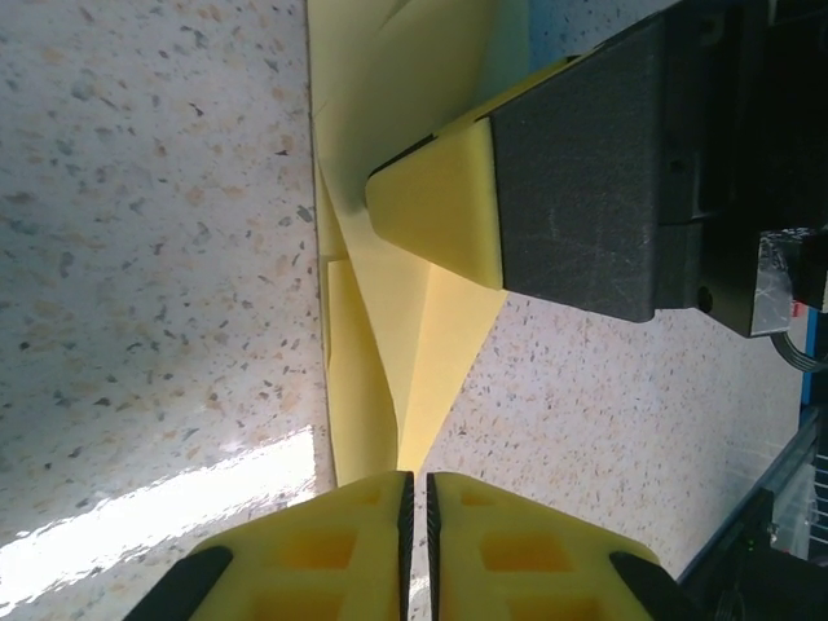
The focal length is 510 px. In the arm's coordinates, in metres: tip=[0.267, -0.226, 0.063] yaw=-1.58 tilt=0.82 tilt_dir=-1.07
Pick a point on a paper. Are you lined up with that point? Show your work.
Paper: pixel (397, 65)
Where the gripper would land, going straight down: (281, 422)
Error right in the image ≈ 0.039 m
Error up in the image ≈ 0.099 m
Image right, in the arm's axes = (cos(yaw), sin(yaw)) = (cos(-1.58), sin(-1.58)) = (-0.009, -1.000)
Image up, in the arm's axes = (-sin(yaw), cos(yaw)) = (1.000, -0.009)
Move = error right × image right + error up × image up = 0.039 × (-0.009, -1.000) + 0.099 × (1.000, -0.009) = (0.099, -0.040) m
Goal = tip + move = (0.267, -0.226) + (0.099, -0.040) = (0.366, -0.266) m
Length of the move = √(0.099² + (-0.040)²) = 0.107 m
Lined up (within 0.02 m)? 0.107 ≥ 0.02, so no
